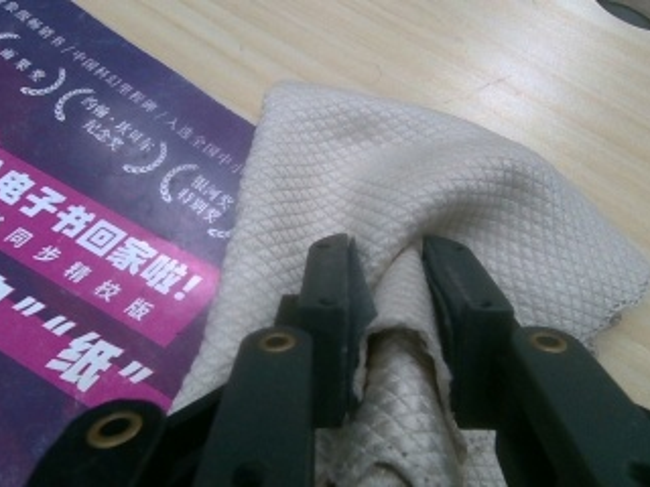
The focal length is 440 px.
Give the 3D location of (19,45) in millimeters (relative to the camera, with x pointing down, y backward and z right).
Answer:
(-66, -150, -101)

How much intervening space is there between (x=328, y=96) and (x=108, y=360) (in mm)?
88

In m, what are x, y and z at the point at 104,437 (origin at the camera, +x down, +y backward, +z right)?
(0.024, -0.056, -0.027)

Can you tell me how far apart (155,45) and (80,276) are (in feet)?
0.31

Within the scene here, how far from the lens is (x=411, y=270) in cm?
8.9

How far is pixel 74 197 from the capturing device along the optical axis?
12.5cm

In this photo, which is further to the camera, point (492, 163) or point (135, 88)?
point (135, 88)

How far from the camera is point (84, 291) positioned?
0.11 meters

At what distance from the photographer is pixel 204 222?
0.12m

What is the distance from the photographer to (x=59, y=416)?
9.9 centimetres

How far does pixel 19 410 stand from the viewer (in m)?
0.10

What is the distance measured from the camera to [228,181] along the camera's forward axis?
0.423 feet

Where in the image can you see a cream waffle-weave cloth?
(423, 193)

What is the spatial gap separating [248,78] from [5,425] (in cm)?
12.4

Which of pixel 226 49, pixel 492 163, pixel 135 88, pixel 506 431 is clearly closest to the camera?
pixel 506 431

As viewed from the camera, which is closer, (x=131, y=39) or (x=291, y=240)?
(x=291, y=240)

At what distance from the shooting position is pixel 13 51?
0.15 metres

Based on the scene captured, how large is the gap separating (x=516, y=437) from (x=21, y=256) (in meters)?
0.12
